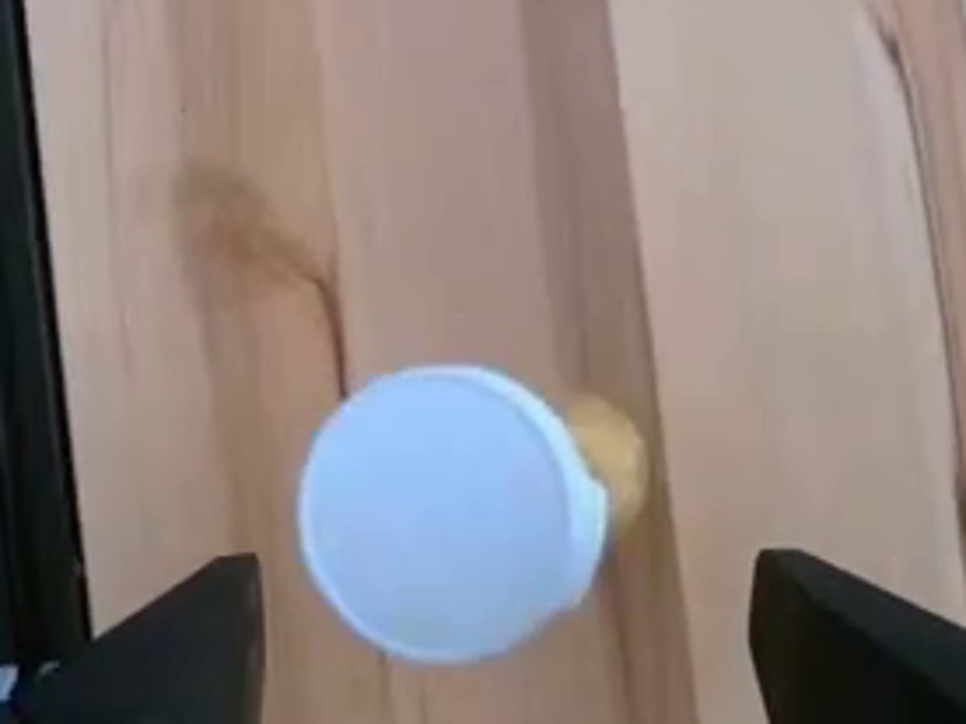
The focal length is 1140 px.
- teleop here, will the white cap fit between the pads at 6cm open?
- Yes
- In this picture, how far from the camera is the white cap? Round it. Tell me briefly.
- About 10cm.
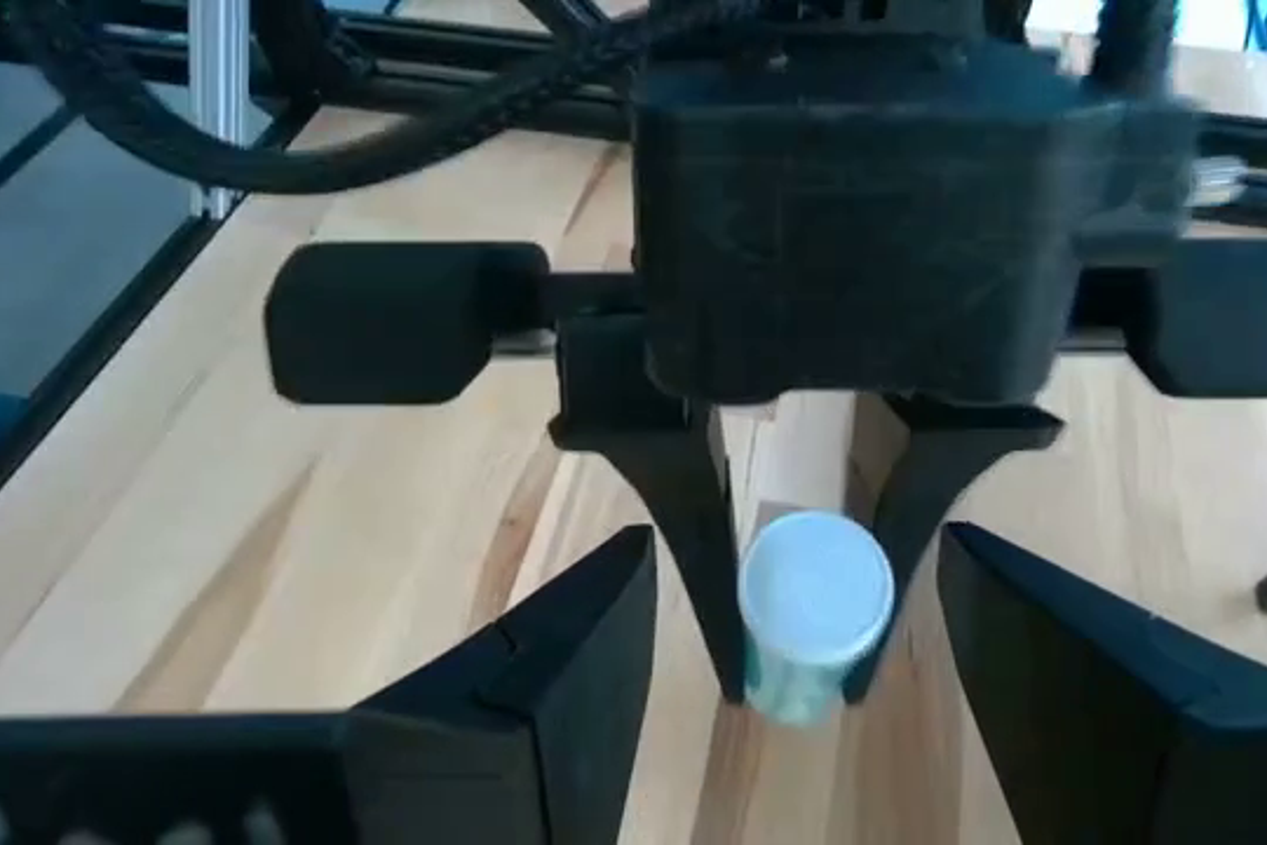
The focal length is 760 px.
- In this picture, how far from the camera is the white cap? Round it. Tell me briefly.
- About 13cm.
